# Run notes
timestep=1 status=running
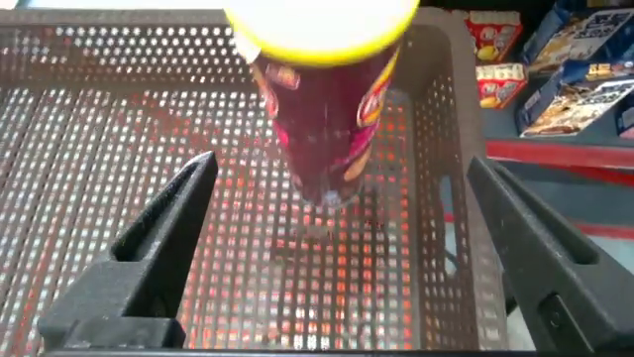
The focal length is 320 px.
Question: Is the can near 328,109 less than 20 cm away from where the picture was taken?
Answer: Yes.

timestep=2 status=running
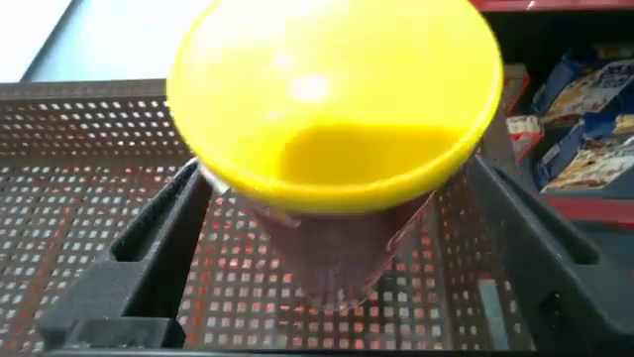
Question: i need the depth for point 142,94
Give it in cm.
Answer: Roughly 25.3 cm.

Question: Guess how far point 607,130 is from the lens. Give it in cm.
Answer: Roughly 41.1 cm.

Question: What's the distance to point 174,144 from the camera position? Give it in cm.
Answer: Roughly 29.1 cm.

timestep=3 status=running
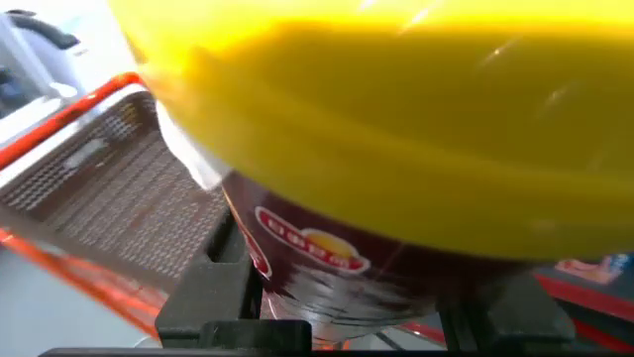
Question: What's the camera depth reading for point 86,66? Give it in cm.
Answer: Roughly 152.2 cm.

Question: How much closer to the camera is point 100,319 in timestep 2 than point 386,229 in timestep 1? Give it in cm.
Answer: 22.9 cm.

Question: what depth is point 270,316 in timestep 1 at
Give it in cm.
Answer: Roughly 27.1 cm.

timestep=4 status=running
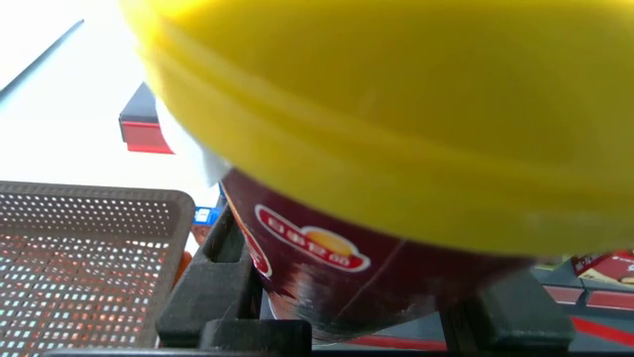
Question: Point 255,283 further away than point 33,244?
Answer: No.

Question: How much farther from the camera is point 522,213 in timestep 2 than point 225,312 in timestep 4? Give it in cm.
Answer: 2.2 cm.

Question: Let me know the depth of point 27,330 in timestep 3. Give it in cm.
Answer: Roughly 117.5 cm.

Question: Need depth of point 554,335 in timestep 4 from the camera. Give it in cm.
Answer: Roughly 6.3 cm.

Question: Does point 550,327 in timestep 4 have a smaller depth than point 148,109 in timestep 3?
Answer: Yes.

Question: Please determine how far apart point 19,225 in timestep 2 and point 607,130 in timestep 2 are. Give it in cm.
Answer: Roughly 66.3 cm.

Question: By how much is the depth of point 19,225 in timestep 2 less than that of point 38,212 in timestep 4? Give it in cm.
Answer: 11.1 cm.

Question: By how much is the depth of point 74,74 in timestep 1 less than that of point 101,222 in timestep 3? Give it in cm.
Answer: 20.2 cm.

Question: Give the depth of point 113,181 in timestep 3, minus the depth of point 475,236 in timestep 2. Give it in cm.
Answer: 38.4 cm.

